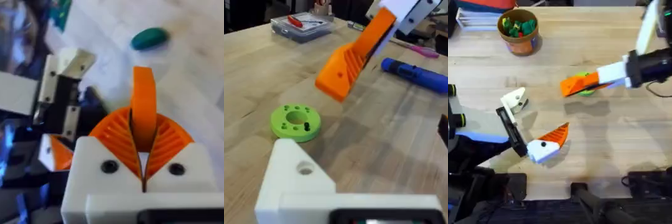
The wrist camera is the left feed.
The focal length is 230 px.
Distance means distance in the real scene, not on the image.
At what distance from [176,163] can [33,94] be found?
287 mm

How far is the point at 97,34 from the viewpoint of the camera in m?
0.625

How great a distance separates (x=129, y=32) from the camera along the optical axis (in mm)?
508

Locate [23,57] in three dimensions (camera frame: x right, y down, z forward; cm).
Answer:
(-43.0, -27.0, 117.9)

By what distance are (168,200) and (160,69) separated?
35.0 centimetres

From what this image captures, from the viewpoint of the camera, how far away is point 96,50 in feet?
2.064

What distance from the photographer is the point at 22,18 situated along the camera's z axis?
1.207m

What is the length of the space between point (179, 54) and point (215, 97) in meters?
0.106

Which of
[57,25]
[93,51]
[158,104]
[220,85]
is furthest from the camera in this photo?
[57,25]

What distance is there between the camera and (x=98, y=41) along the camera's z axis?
621 millimetres

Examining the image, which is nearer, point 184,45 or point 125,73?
point 184,45

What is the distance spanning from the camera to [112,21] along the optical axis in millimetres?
566

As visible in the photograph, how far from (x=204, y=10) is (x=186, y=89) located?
129mm

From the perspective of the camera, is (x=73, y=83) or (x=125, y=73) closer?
(x=73, y=83)

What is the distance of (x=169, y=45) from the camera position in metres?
0.405

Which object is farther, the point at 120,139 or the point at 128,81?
the point at 128,81

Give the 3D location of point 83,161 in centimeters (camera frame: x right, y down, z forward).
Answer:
(-1.8, 3.1, 14.5)

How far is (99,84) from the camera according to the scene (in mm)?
604

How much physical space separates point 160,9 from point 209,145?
27.5 centimetres

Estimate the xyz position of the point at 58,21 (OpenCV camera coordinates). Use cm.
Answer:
(-19.7, -33.6, 86.7)

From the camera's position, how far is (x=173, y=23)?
398 mm

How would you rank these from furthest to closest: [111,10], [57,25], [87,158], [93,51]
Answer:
1. [57,25]
2. [93,51]
3. [111,10]
4. [87,158]

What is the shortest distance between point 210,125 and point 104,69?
0.336m
